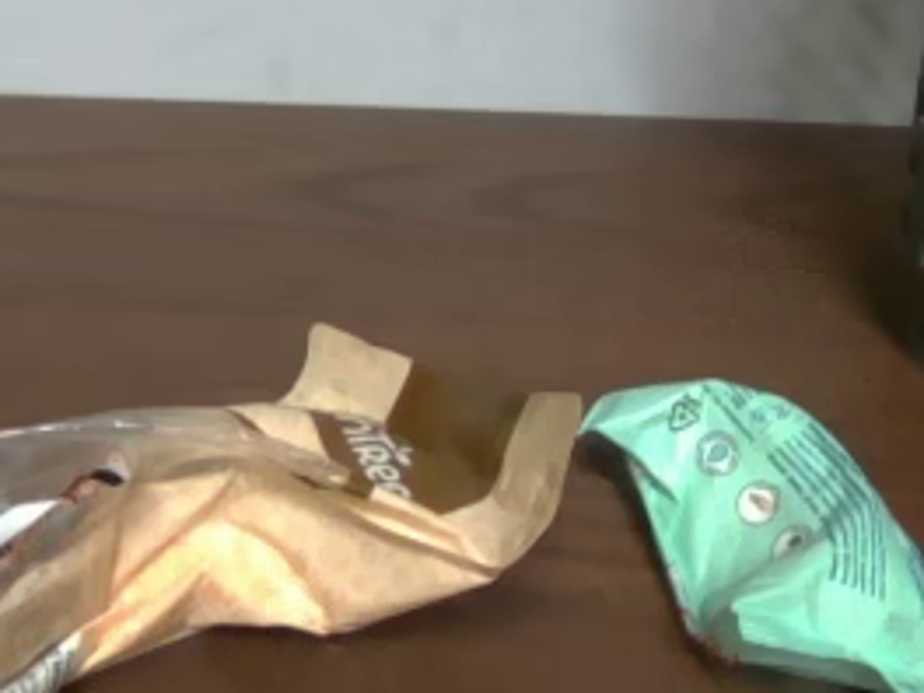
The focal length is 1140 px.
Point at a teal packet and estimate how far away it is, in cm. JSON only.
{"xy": [803, 579], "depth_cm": 27.5}
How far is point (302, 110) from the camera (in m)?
0.61
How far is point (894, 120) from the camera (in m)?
0.62
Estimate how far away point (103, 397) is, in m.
0.39
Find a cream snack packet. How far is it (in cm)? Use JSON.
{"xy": [92, 537], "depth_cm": 26.9}
